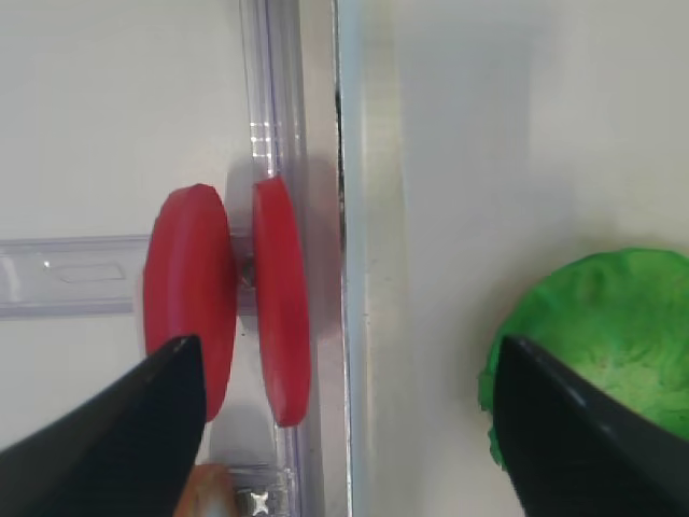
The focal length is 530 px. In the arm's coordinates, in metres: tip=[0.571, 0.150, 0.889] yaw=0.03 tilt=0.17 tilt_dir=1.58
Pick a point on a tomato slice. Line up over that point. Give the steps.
Tomato slice: at (281, 282)
Going straight down, the gripper lands at: (345, 250)
Error right in the picture ≈ -0.019 m
Error up in the picture ≈ 0.010 m (as if seen from straight overhead; perspective puts the point's pixel below the landing spot)
Picture right, in the arm's axes = (cos(yaw), sin(yaw)) = (cos(0.03), sin(0.03)) = (1.000, 0.030)
Picture up, in the arm's axes = (-sin(yaw), cos(yaw)) = (-0.030, 1.000)
Move = error right × picture right + error up × picture up = -0.019 × (1.000, 0.030) + 0.010 × (-0.030, 1.000) = (-0.019, 0.009) m
New position = tip + move = (0.571, 0.150) + (-0.019, 0.009) = (0.552, 0.159) m
Distance to move = √((-0.019)² + 0.009²) = 0.021 m
Lined up already (within 0.02 m)? 0.021 ≥ 0.02, so no
